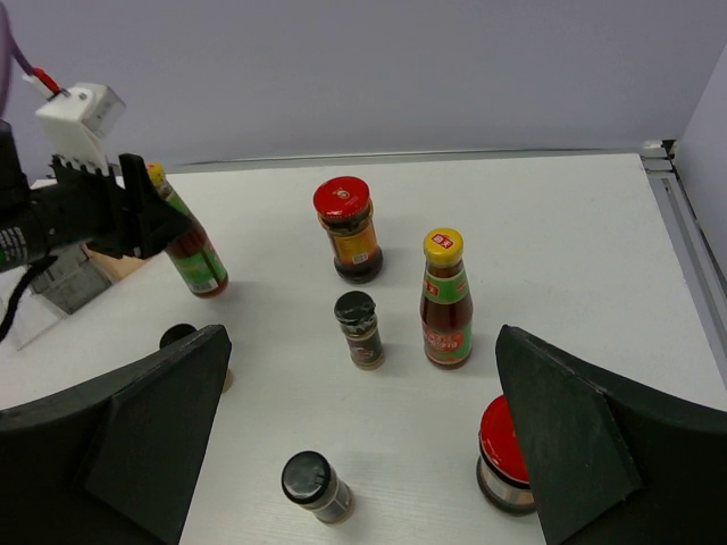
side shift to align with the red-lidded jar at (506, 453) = right: 10.2 cm
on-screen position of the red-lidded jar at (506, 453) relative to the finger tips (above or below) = below
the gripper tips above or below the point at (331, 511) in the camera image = above
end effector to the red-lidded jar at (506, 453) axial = 2.6 cm
